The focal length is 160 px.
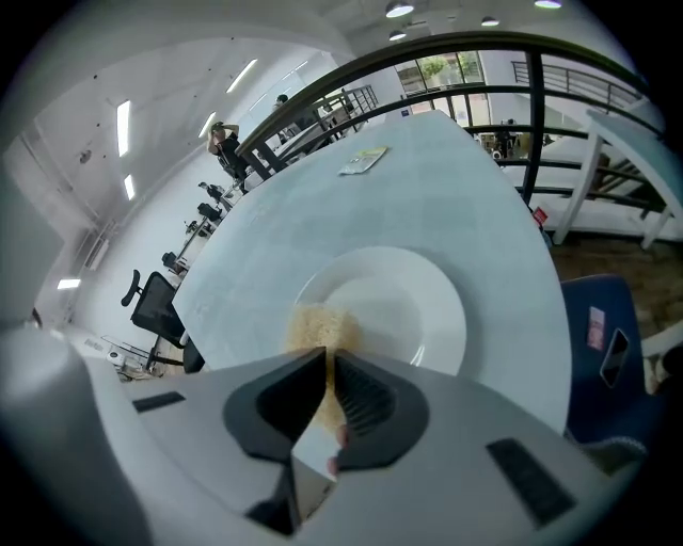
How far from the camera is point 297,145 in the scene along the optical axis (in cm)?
121.8

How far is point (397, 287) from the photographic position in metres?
0.135

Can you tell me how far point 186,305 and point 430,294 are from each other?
67.3 cm

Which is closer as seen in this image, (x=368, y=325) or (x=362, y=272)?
(x=368, y=325)

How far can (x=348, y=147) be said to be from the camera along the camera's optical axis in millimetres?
414

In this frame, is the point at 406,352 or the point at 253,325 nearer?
the point at 406,352

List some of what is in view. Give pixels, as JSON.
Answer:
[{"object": "yellowish sponge", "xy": [317, 326]}]

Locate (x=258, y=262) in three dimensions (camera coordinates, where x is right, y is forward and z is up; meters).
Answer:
(-0.140, 0.293, 0.018)

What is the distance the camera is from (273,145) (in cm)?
446.0

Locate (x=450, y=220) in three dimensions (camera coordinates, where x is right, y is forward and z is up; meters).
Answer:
(0.122, 0.139, 0.054)

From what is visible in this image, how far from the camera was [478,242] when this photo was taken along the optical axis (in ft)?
0.374

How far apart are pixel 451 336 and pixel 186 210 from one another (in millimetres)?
6790

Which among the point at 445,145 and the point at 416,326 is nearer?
the point at 416,326

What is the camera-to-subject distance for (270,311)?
20.4 centimetres

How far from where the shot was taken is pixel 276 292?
21.8 centimetres

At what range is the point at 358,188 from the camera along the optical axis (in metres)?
0.256

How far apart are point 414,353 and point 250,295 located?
9.72 inches

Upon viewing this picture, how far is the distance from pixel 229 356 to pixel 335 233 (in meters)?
0.239
